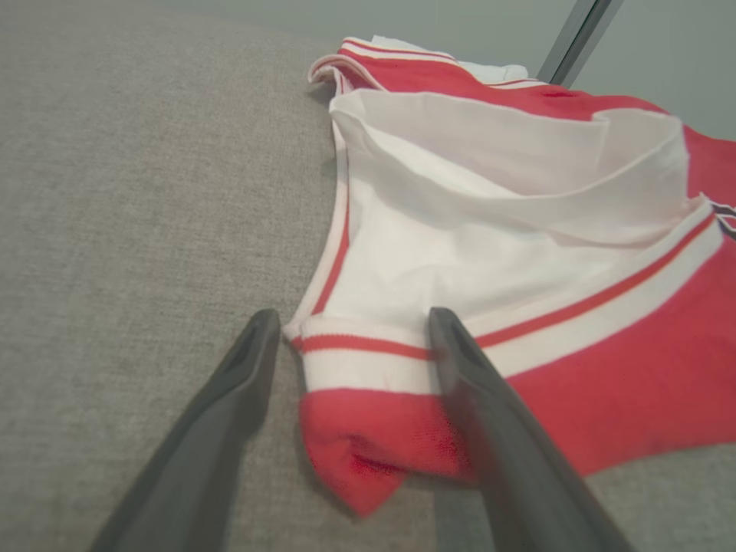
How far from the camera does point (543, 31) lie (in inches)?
22.43

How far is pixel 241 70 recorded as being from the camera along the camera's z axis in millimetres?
211

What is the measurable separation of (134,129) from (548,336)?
17.2cm

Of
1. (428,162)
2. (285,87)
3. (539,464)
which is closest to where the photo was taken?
(539,464)

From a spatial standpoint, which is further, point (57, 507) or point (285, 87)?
point (285, 87)

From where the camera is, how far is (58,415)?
0.078 m

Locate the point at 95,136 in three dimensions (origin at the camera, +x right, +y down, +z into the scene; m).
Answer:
(-0.105, -0.054, 0.141)

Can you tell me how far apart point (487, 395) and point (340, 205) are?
87mm

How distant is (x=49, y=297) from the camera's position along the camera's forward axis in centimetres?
9.5

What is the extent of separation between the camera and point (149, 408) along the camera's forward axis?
0.084m

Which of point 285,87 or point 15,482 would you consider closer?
point 15,482

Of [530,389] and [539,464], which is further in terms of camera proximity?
[530,389]

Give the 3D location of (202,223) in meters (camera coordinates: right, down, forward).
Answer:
(-0.055, -0.017, 0.124)

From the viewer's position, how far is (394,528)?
79mm

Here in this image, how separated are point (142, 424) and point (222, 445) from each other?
0.028 metres

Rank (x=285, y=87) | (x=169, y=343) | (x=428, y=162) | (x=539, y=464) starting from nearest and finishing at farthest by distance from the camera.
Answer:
(x=539, y=464), (x=169, y=343), (x=428, y=162), (x=285, y=87)

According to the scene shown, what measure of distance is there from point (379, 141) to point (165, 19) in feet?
0.690

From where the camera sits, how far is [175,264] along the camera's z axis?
11.1cm

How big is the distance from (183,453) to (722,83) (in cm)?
94.6

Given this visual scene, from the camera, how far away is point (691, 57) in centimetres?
61.2

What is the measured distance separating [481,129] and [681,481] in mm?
137

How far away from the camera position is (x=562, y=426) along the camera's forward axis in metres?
0.095

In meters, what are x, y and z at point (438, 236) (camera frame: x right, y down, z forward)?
(0.026, -0.015, 0.140)
